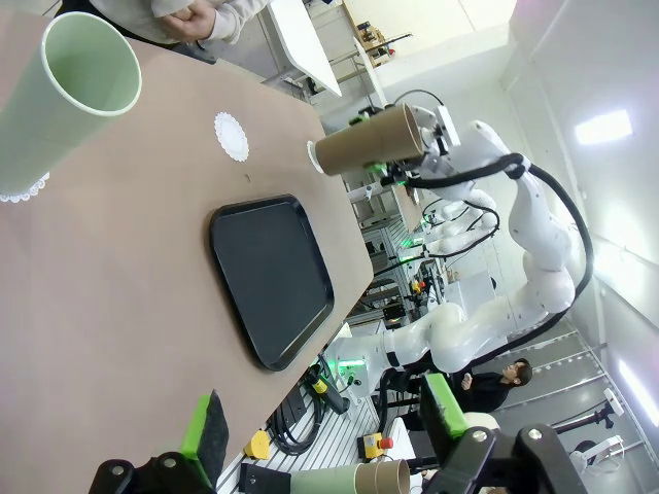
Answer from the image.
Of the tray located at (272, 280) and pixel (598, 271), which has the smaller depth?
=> tray located at (272, 280)
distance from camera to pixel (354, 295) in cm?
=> 98.8
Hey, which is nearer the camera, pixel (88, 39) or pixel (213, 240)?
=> pixel (88, 39)
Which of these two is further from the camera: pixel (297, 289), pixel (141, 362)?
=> pixel (297, 289)
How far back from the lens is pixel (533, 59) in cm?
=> 333.3
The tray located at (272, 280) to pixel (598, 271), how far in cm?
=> 403.3
